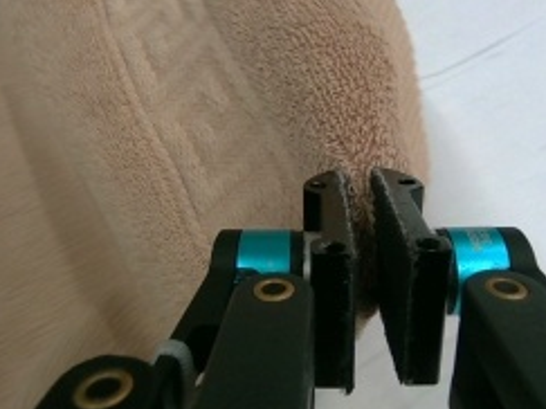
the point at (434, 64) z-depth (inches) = 9.3
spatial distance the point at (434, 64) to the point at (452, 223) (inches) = 3.4
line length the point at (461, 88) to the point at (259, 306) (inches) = 7.8
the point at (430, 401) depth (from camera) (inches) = 6.6
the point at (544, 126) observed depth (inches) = 8.4
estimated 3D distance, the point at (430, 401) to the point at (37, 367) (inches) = 5.6
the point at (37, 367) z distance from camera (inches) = 7.3
